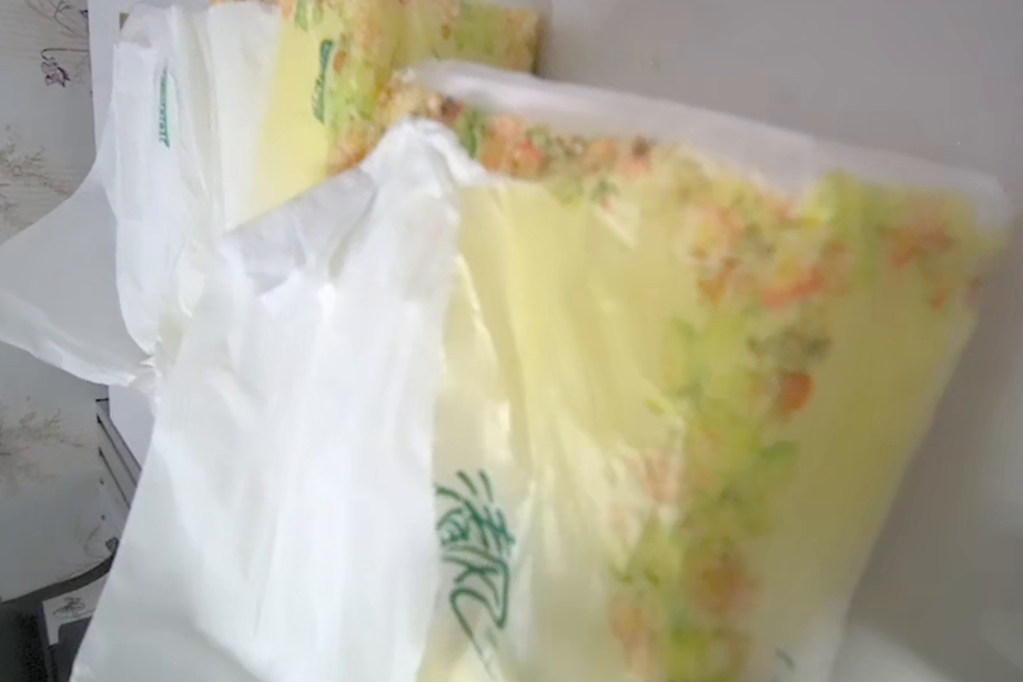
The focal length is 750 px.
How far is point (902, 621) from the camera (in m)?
0.111
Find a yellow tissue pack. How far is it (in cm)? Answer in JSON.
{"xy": [357, 24], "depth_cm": 13.7}
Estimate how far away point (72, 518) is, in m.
0.693
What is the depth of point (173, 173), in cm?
22.3
